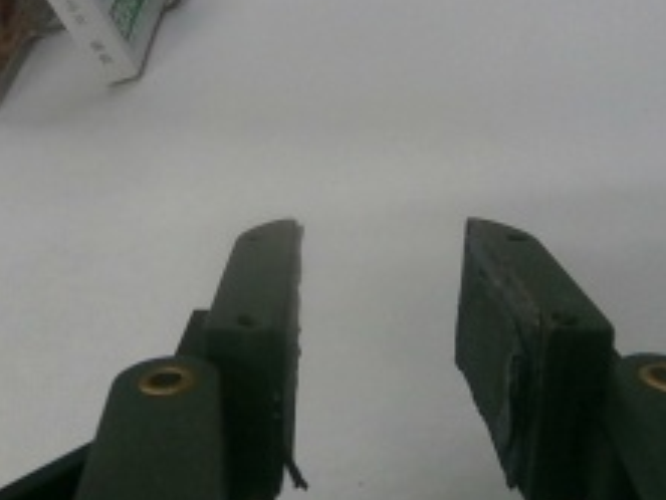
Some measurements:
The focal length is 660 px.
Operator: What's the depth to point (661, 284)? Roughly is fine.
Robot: Roughly 15 cm from the viewpoint.
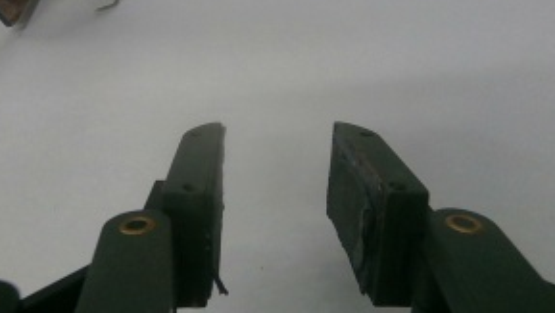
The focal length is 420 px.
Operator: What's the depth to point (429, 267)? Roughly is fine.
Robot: Roughly 7 cm from the viewpoint.
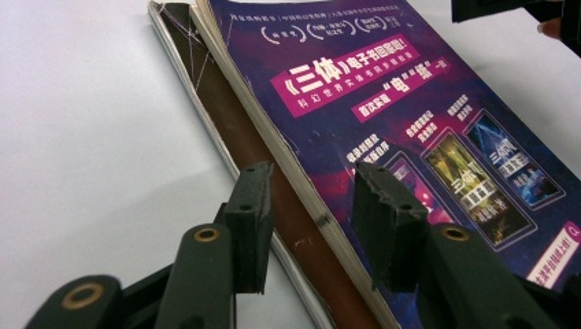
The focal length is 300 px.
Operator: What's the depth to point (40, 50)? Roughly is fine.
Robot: Roughly 13 cm from the viewpoint.
